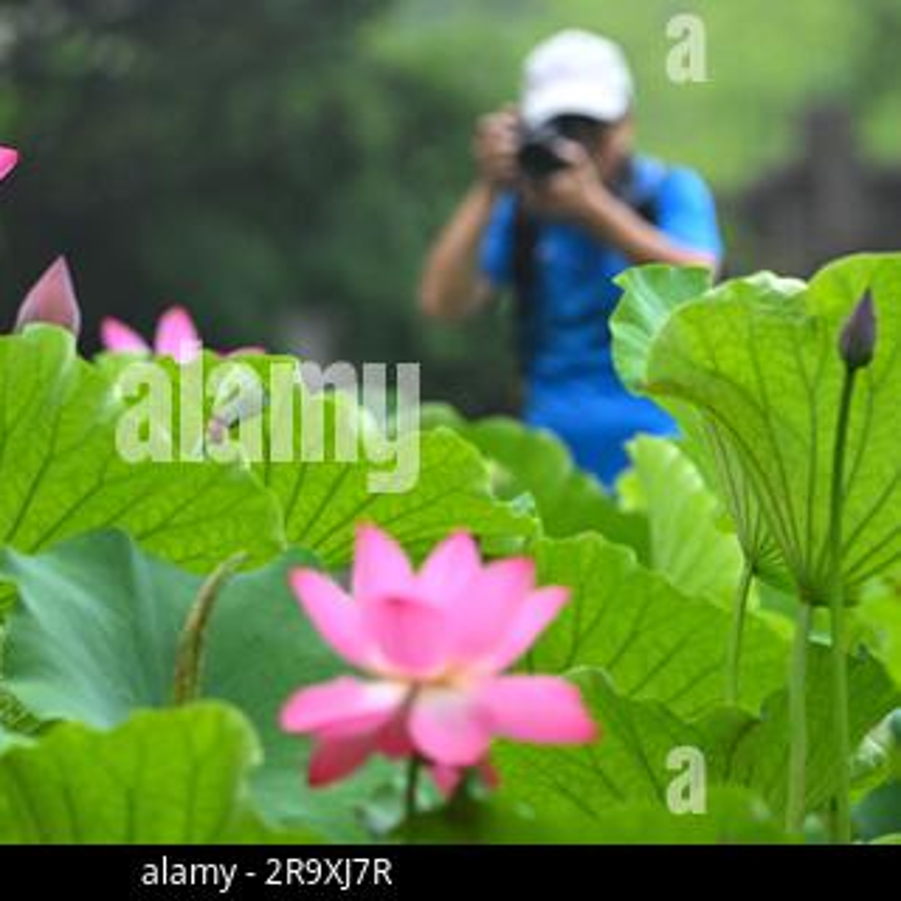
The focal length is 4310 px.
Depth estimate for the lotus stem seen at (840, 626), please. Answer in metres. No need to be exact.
4.5 m
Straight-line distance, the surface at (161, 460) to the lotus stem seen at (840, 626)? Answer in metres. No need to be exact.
0.7 m
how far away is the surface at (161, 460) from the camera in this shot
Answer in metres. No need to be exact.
4.6 m
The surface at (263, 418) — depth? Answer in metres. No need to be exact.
4.9 m
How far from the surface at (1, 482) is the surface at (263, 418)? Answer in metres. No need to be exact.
0.4 m
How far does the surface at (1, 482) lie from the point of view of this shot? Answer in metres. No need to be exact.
4.6 m
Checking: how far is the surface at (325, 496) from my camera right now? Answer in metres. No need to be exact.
4.8 m
